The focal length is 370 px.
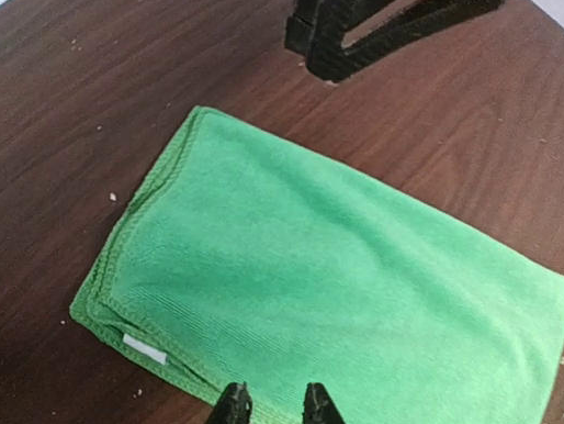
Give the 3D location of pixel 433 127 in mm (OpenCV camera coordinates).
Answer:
(109, -59, 244)

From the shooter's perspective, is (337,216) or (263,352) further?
(337,216)

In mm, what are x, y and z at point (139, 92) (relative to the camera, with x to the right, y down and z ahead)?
(-96, -81, 229)

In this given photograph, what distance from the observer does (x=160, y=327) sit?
0.577 ft

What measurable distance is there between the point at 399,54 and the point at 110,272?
260 millimetres

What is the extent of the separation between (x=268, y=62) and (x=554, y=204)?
0.24 m

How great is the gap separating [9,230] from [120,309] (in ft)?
0.30

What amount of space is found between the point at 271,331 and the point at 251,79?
0.16m

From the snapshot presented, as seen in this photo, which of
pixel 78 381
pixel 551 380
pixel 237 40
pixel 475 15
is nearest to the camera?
pixel 475 15

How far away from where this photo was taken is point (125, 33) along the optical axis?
0.25 meters

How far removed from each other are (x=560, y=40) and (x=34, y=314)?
567 mm

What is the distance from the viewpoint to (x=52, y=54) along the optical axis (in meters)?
0.24

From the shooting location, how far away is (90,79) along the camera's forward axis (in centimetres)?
23.0

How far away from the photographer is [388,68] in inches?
10.24

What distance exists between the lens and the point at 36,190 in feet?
0.65

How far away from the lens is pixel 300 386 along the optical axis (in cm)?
17.3

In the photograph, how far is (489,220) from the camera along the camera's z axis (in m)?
0.22

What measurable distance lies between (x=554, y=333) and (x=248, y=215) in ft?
0.73

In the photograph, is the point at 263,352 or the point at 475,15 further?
the point at 263,352

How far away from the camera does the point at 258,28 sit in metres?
0.26

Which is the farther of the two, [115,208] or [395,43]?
[115,208]

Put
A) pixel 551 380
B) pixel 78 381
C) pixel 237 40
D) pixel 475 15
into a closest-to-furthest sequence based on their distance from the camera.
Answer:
pixel 475 15
pixel 78 381
pixel 551 380
pixel 237 40

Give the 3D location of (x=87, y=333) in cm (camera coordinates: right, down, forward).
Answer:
(-10.4, 6.5, 17.2)
